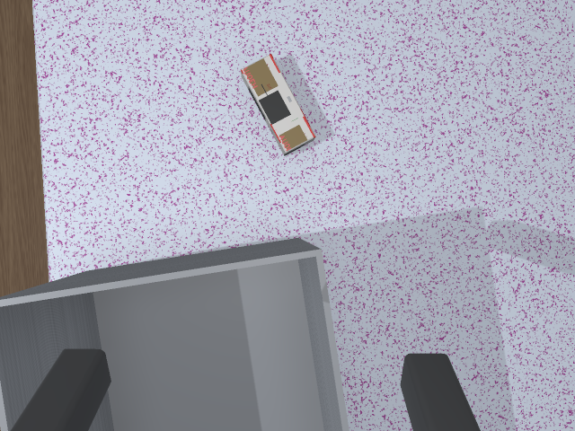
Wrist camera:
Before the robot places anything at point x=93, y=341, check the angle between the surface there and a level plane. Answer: 90°
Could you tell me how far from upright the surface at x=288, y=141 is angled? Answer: 90°
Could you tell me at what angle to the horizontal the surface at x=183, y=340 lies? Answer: 0°
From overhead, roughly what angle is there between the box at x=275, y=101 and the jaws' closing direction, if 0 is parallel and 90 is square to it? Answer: 61°
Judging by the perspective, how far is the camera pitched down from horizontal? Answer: 86°
